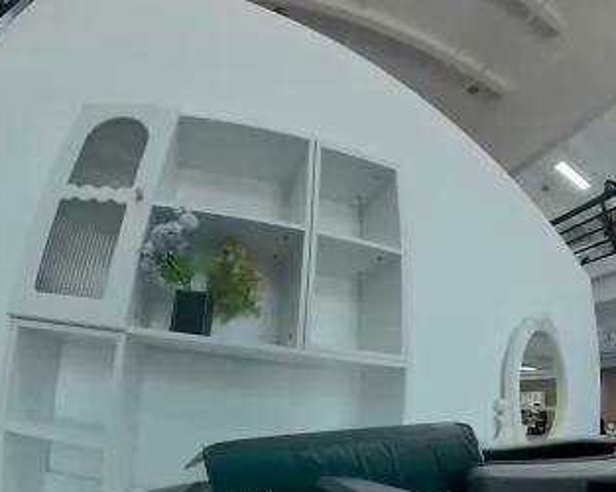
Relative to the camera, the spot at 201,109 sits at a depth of 1.195 metres.
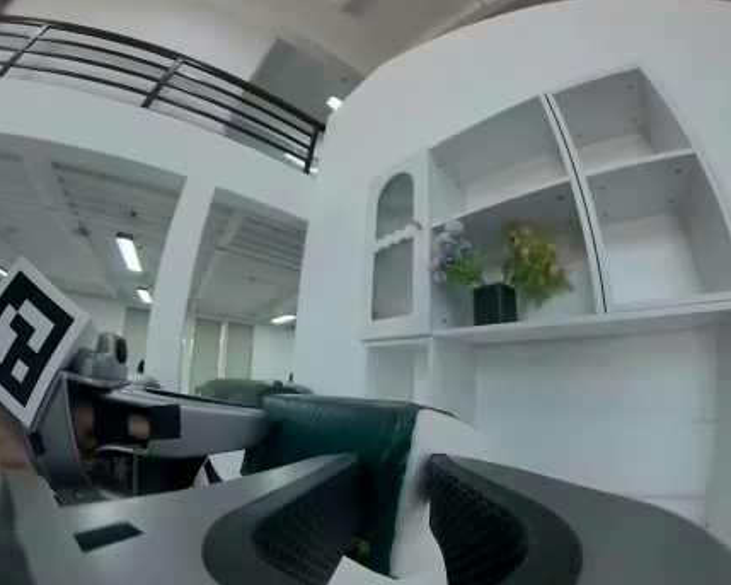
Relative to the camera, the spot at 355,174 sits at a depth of 1.712 metres.
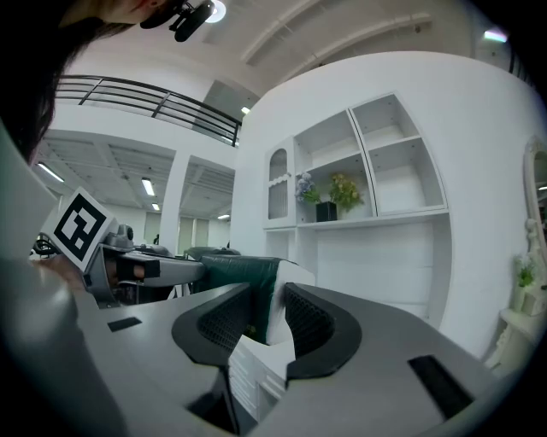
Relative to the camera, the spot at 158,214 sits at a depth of 4.601 metres.
